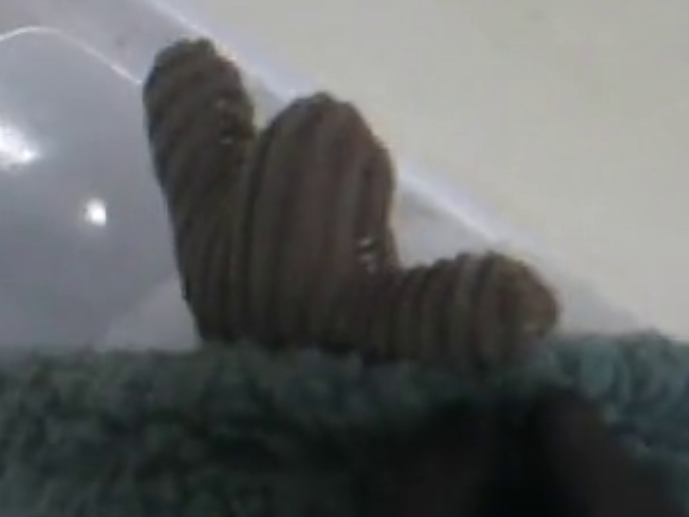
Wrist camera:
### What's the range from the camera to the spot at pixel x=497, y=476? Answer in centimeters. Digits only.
10.5

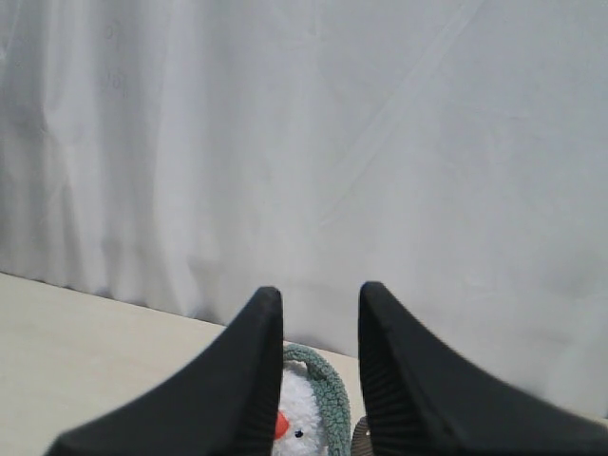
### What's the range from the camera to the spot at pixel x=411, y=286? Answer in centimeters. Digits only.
74.9

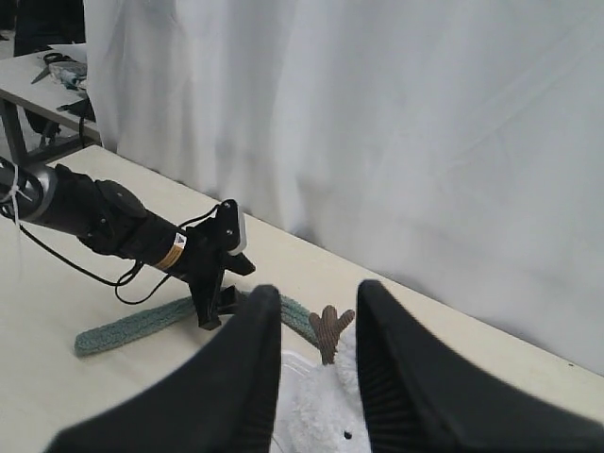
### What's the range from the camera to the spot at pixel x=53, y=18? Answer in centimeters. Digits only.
149.6

